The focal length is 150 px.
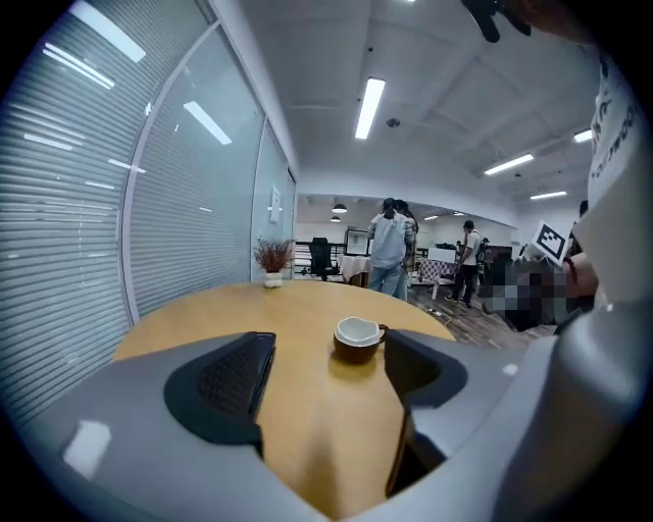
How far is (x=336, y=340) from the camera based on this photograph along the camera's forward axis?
0.283m

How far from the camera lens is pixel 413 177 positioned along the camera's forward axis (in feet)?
10.027

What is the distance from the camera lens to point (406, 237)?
151.1 centimetres

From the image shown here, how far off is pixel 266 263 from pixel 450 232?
218.37 inches

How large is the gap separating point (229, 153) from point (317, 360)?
1238 millimetres

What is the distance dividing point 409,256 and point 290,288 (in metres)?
1.449

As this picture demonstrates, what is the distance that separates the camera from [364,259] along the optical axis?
7.770 feet

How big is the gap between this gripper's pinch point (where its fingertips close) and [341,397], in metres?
0.189

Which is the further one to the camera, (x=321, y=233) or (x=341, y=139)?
(x=321, y=233)

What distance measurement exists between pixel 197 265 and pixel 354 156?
11.543 ft

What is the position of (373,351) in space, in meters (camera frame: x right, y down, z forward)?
(0.102, 0.184, 0.275)

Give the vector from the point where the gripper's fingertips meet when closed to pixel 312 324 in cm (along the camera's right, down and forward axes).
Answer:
(-3.9, 13.8, 32.1)

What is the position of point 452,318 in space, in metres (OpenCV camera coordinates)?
(1.971, 0.899, 1.862)

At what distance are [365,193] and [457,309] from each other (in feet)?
9.647

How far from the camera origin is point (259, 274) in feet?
5.068

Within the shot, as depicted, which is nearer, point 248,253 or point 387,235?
point 248,253

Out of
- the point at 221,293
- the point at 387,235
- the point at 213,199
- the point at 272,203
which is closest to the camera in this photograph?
the point at 221,293

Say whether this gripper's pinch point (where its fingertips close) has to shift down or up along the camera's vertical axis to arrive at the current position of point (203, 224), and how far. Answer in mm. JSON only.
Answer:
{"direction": "up", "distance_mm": 247}

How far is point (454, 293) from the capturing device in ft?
8.432

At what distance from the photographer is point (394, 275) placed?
1.592 metres

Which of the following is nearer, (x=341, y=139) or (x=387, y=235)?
(x=387, y=235)

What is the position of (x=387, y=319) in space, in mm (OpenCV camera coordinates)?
(208, 195, 463)

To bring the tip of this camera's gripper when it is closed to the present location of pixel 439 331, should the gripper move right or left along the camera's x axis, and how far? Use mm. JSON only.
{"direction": "right", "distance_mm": 334}

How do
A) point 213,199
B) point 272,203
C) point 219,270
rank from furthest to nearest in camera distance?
1. point 272,203
2. point 219,270
3. point 213,199

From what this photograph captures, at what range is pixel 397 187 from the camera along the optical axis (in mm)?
3129

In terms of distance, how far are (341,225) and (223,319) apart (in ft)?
15.089

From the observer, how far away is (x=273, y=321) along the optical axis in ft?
1.416
